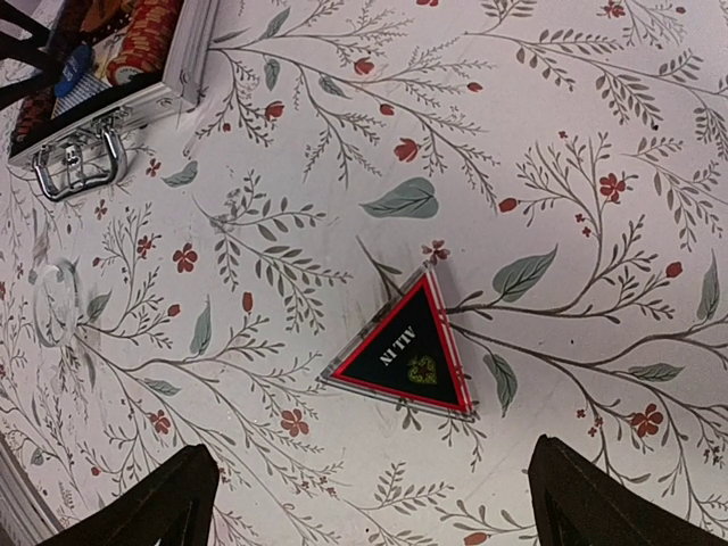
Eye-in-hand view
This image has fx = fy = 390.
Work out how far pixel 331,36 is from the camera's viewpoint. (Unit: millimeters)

roughly 192 mm

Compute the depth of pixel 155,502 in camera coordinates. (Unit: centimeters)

roughly 6.8 cm

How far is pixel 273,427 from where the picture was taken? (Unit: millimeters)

roughly 174 mm

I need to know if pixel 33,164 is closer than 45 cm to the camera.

yes

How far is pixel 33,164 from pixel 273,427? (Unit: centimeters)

roughly 26.8 cm

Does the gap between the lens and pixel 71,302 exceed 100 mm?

yes

